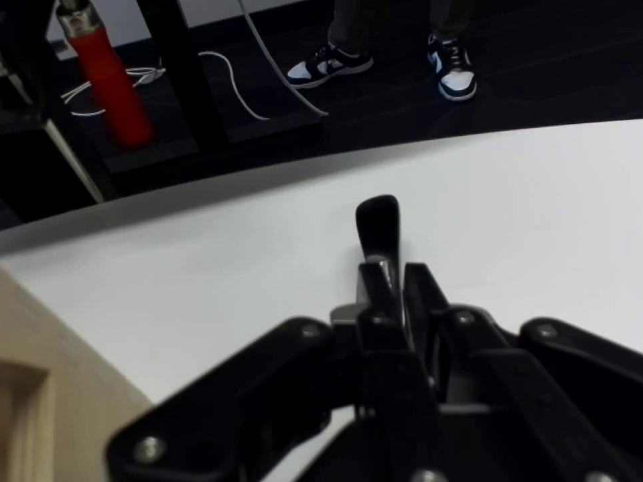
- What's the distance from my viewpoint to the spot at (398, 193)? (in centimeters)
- 24.0 cm.
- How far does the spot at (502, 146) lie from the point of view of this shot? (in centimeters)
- 25.0 cm.
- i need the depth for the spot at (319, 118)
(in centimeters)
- 142.9 cm.
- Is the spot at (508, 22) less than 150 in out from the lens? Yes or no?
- Yes.
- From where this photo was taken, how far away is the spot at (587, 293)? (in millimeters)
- 197 mm.
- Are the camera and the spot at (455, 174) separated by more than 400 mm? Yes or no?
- No.
